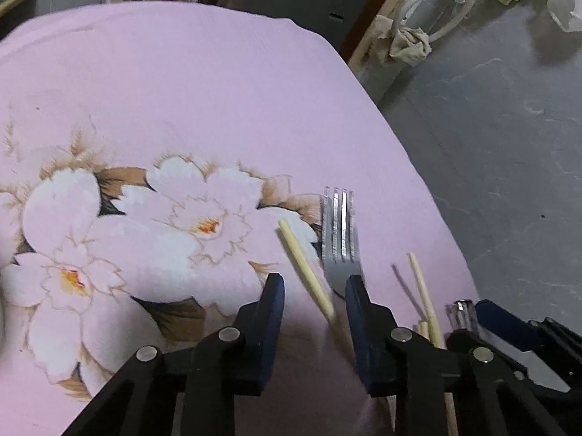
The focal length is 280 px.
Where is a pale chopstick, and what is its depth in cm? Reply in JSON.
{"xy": [319, 297], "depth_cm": 13.2}
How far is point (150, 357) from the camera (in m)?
0.061
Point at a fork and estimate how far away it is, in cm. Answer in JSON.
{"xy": [340, 245], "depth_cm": 15.7}
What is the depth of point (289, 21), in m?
0.328
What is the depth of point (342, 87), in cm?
27.2
